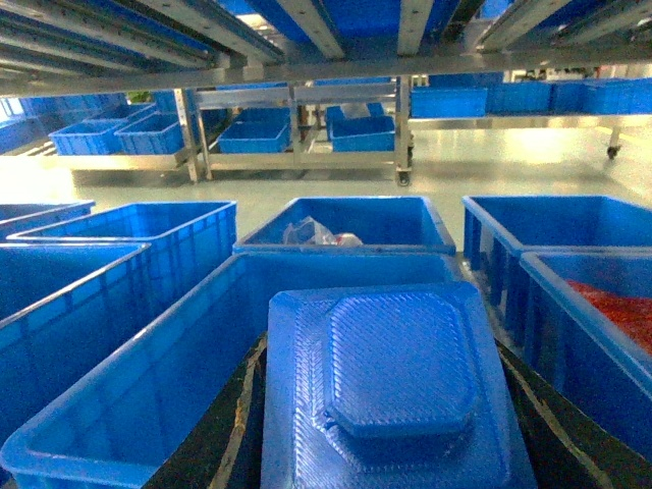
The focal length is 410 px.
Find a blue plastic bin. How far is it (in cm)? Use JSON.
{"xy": [385, 386], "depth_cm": 6.4}
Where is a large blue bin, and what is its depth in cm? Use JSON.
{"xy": [109, 432], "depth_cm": 31.6}
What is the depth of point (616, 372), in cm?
33.9
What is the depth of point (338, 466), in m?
0.061
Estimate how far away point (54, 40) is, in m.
0.664
